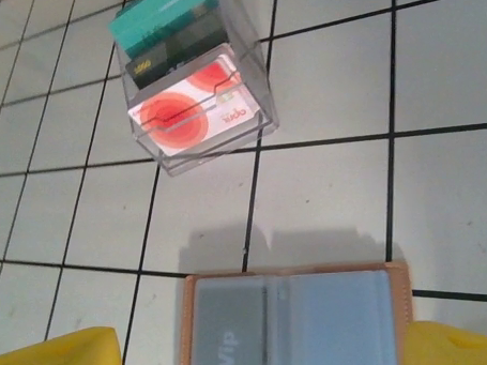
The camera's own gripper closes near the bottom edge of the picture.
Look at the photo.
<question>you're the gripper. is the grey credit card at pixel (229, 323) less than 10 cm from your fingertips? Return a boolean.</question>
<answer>false</answer>
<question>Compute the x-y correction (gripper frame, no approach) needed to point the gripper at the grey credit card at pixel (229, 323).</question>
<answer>left: 1.6 cm / down: 13.5 cm</answer>
